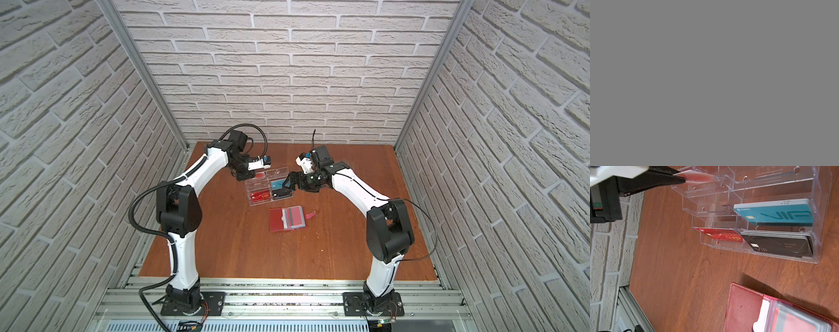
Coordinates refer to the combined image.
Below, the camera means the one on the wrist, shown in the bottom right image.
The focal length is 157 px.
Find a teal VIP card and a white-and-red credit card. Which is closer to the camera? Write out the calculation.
Teal VIP card: at (775, 215), depth: about 18.1 cm
White-and-red credit card: at (698, 177), depth: about 20.7 cm
Depths: 18.1 < 20.7
Closer: teal VIP card
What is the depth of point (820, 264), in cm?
20.1
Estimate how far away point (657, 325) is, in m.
0.46
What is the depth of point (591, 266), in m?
0.56
